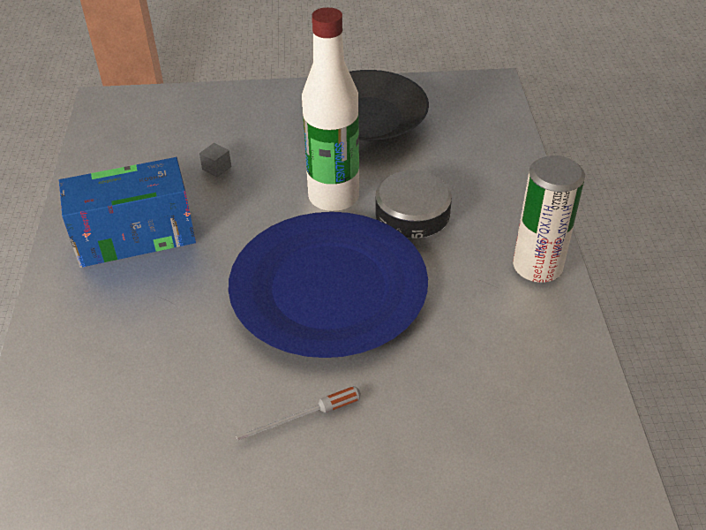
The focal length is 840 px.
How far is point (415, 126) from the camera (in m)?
1.040
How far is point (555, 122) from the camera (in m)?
2.378
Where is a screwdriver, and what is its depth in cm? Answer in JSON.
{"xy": [323, 405], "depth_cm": 76.7}
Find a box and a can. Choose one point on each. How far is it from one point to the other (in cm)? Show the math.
Box: pixel (126, 211), depth ≈ 87.6 cm
Can: pixel (414, 203), depth ≈ 92.5 cm
Difference across the image ≈ 30.3 cm
Depth difference = 92.5 - 87.6 = 4.9 cm
Distance = √(difference across the image² + depth difference²) = √(30.3² + 4.9²) = 30.7 cm
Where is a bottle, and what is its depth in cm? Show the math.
Location: (331, 118)
Edge pixels: (303, 109), (358, 108)
Apparent size = √((358 - 303)² + (109 - 108)²) = 55 px
Actual size ≈ 5.8 cm
Distance from the camera = focal length × actual size / apparent size = 840 × 5.8 / 55 = 88.6 cm
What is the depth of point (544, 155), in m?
1.037
